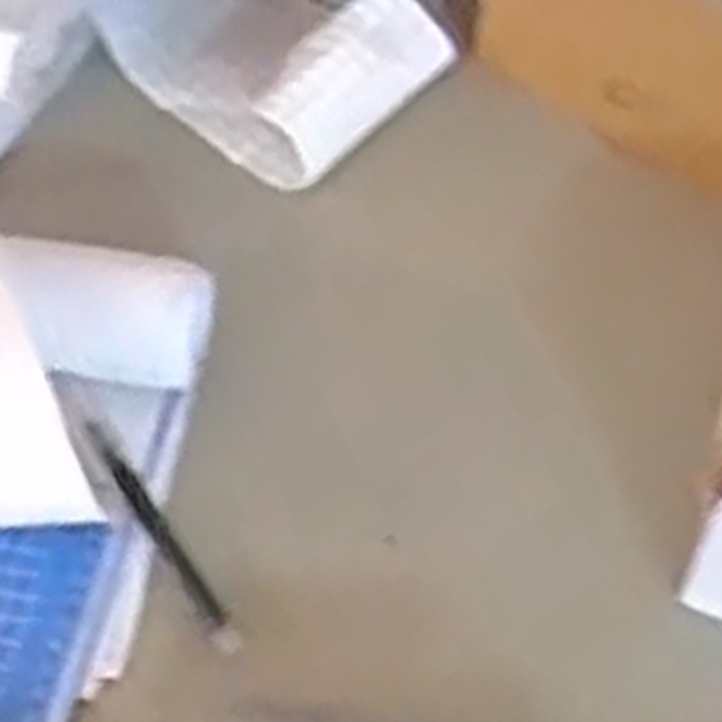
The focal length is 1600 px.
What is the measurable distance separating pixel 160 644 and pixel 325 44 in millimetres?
318

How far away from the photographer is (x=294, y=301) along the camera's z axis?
0.711 metres

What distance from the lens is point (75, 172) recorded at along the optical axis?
776mm

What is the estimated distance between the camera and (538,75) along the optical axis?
82.4 centimetres

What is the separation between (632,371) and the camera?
0.673m

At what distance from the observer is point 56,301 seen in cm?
66.1

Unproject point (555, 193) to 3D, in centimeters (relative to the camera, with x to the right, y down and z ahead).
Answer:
(8.7, -7.5, 71.2)

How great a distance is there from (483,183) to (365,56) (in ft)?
0.344

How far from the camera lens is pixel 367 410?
2.217 ft

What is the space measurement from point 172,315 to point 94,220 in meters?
0.111

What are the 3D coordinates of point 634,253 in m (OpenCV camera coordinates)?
(0.117, -0.046, 0.685)

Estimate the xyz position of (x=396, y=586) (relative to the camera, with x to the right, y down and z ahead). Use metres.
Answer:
(0.014, 0.089, 0.637)

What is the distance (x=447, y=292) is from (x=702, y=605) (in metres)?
0.176

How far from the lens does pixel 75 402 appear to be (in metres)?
0.658

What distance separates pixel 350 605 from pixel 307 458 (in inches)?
2.64

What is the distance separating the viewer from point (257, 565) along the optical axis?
642 millimetres

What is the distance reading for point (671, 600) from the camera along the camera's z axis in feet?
2.069

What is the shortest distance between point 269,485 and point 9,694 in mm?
134
